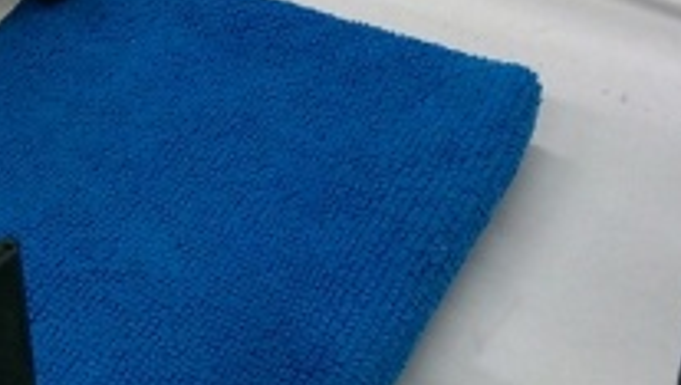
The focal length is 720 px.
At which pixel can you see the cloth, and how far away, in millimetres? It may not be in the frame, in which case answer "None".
(169, 231), 154 mm
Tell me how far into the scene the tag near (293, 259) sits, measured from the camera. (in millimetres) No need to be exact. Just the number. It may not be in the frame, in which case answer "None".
None
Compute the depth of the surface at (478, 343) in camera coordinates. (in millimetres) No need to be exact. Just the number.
142
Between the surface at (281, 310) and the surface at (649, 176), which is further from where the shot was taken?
surface at (649, 176)
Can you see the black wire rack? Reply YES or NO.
NO
